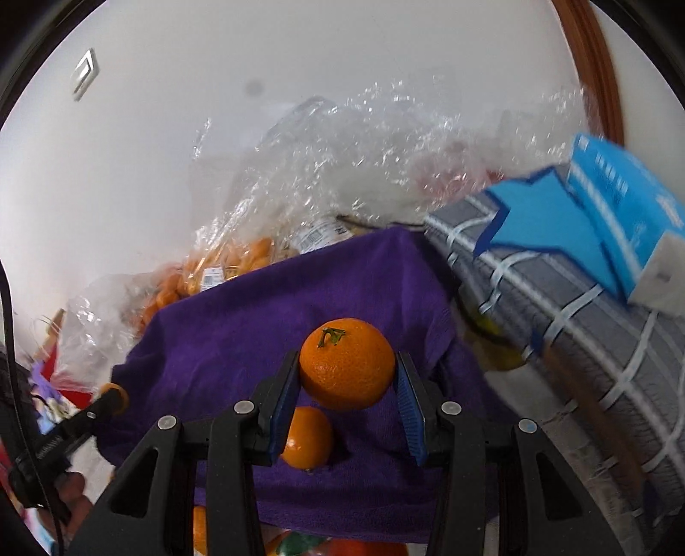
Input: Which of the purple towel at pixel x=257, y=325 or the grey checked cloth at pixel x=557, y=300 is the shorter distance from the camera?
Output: the grey checked cloth
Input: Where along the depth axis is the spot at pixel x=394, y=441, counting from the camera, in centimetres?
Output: 12.0 centimetres
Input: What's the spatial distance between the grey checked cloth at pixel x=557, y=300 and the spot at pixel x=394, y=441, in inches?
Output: 4.2 inches
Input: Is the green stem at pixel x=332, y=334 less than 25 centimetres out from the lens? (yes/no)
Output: yes
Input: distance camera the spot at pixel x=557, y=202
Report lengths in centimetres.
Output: 15.6 centimetres
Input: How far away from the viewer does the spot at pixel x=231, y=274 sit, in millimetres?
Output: 289 millimetres
